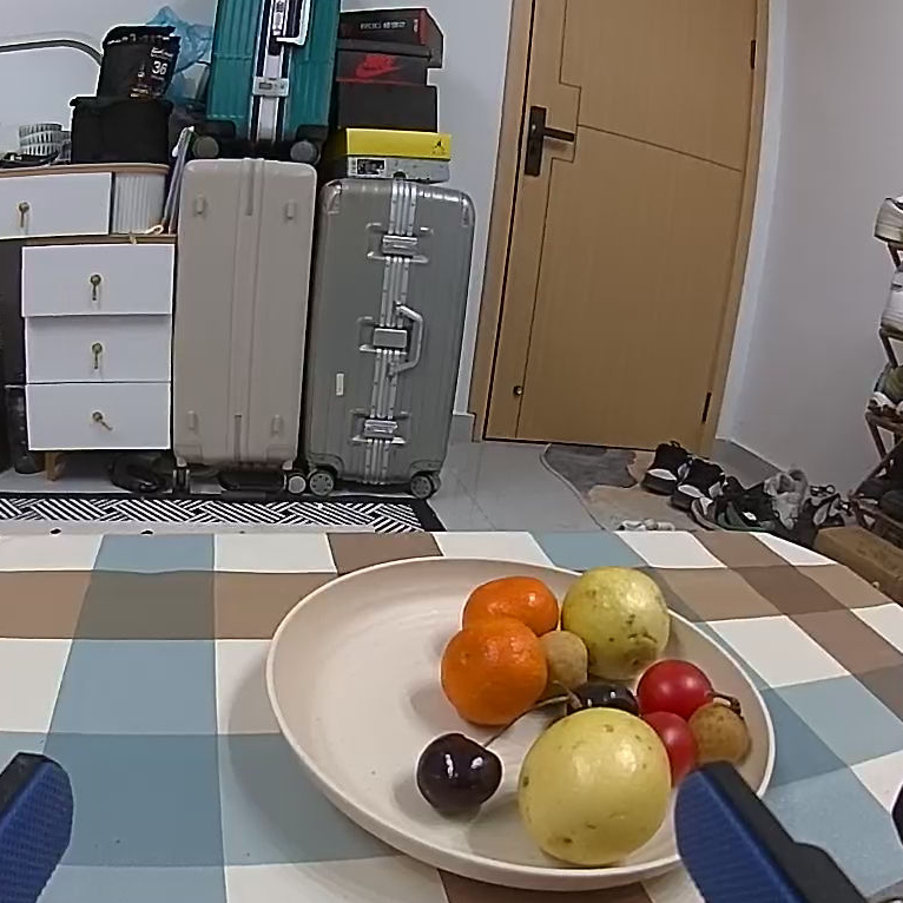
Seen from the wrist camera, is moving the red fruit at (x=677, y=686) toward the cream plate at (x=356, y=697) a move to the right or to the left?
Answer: left
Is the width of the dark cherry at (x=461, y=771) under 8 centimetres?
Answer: Yes.
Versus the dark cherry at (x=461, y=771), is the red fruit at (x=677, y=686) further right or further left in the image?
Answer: right
